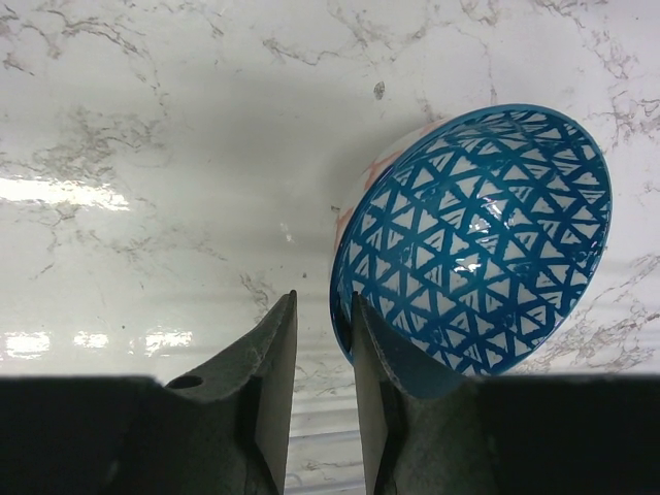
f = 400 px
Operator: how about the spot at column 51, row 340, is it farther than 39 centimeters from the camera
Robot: No.
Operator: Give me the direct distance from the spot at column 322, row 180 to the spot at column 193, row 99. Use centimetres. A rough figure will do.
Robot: 6 centimeters.
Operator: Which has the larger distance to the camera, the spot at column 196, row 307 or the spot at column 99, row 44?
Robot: The spot at column 196, row 307.
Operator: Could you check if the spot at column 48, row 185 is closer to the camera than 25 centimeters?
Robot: Yes.
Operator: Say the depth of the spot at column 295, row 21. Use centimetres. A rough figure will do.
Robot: 15 centimeters.
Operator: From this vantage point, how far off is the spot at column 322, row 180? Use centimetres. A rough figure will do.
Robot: 18 centimeters.
